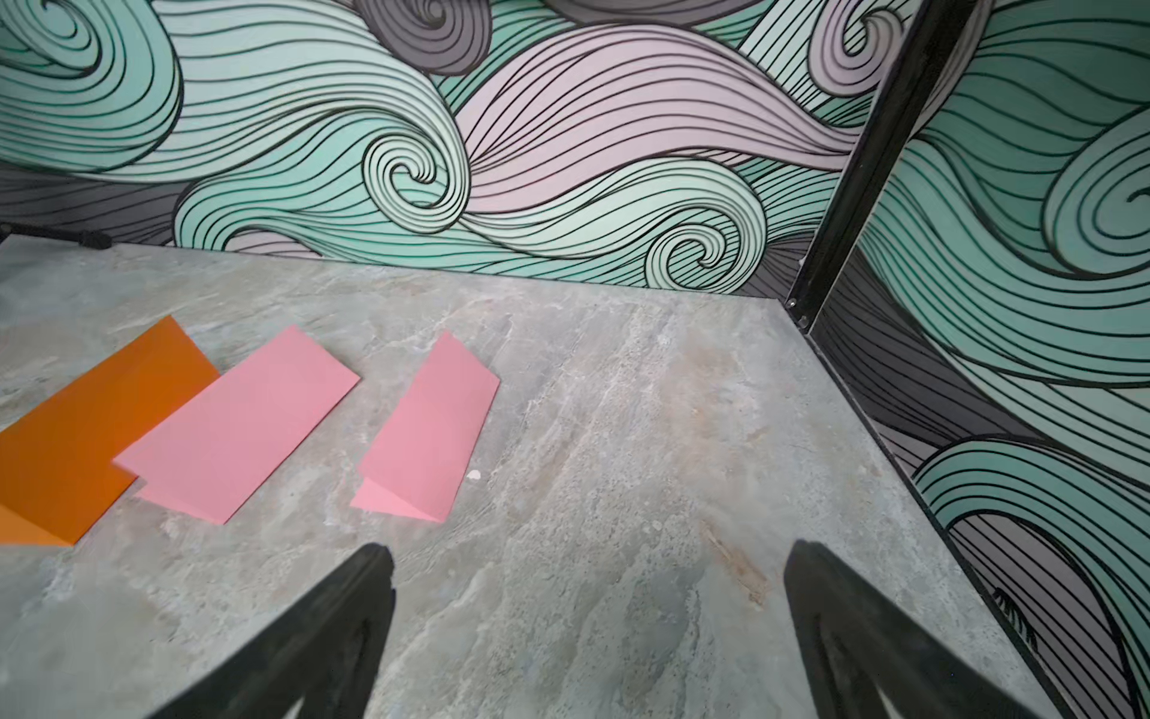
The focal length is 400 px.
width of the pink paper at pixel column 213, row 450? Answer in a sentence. The pink paper at pixel column 213, row 450 is approximately 7.0cm in width.
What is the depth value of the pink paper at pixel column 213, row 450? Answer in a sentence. The pink paper at pixel column 213, row 450 has a depth from the camera of 25.3cm.
